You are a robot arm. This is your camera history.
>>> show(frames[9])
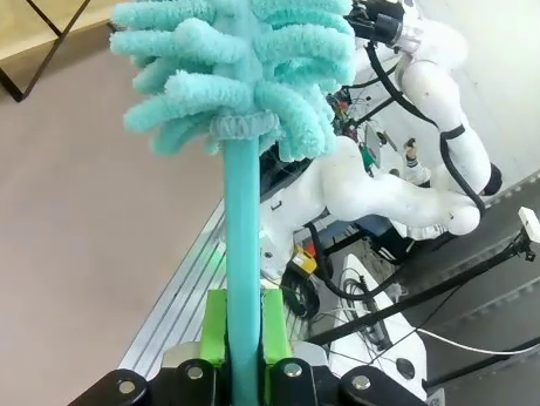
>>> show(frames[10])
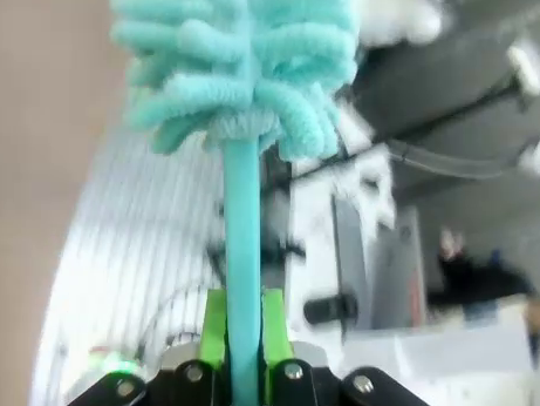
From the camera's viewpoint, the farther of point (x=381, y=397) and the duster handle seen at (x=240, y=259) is the duster handle seen at (x=240, y=259).
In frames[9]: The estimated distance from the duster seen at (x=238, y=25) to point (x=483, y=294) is 3.63 meters.
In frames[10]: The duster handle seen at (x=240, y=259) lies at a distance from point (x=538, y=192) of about 2.95 meters.
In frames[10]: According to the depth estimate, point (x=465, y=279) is 1.61 meters from the camera.
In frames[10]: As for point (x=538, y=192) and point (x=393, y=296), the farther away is point (x=538, y=192).
